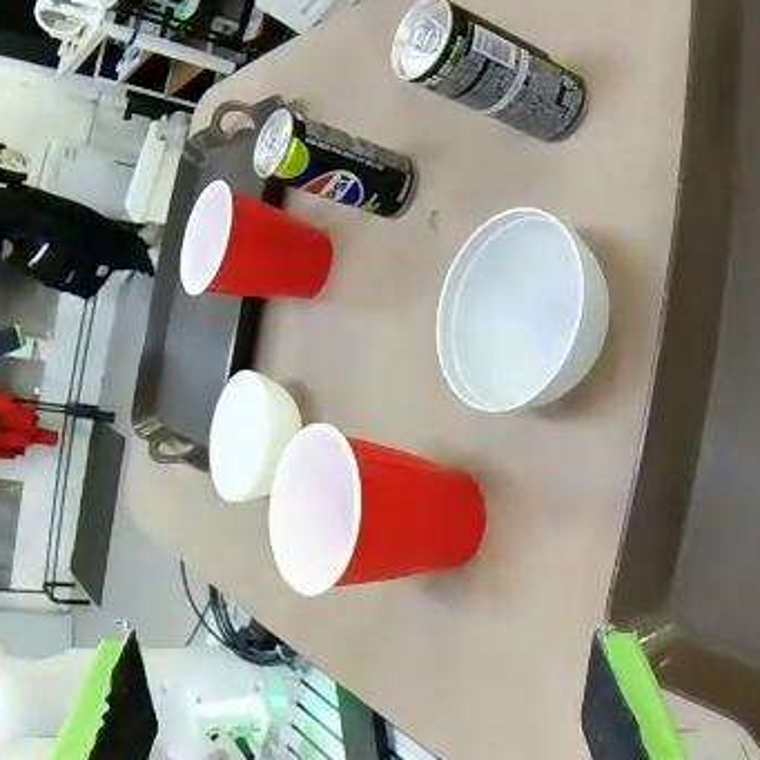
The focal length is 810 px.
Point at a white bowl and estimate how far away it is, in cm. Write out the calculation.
Position in the image: (520, 324)
Edges: (522, 208), (522, 408)
Size in the image = 408 - 208 = 200 px
Actual size ≈ 11.3 cm
Depth = focal length * actual size / size in the image = 810 * 11.3 / 200 = 45.8 cm
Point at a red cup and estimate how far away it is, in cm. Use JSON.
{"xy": [244, 248], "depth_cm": 61.3}
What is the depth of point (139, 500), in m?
1.01
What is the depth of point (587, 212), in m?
0.44
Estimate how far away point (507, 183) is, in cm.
50.5
